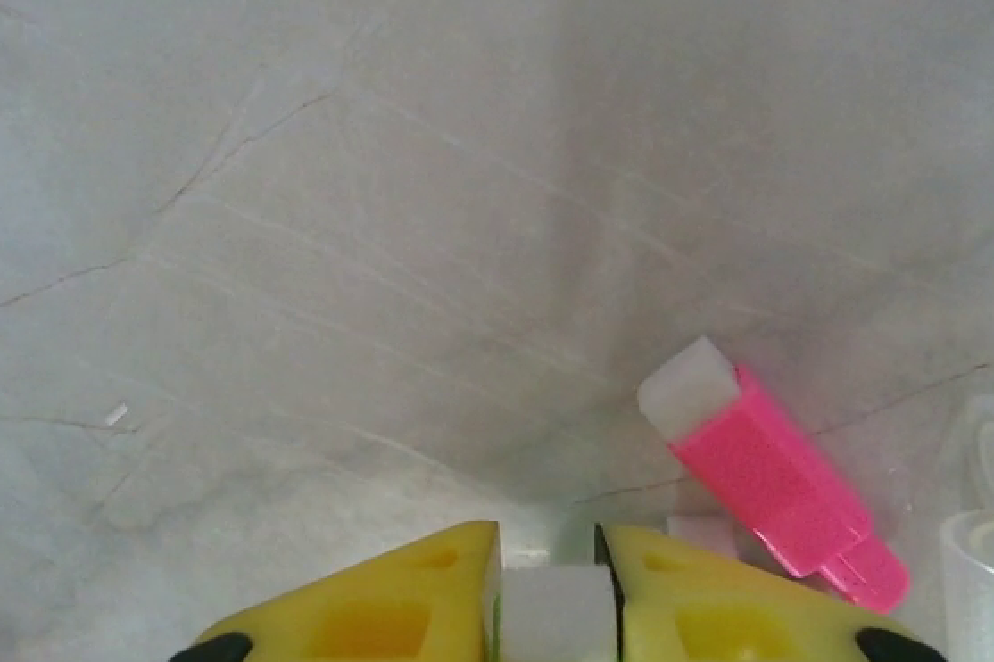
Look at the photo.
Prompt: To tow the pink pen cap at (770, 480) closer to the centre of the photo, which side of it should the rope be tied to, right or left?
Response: Left.

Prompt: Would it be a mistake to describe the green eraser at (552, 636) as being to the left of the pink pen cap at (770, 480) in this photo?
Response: No.

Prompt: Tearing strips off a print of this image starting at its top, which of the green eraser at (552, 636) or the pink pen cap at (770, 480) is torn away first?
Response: The pink pen cap.

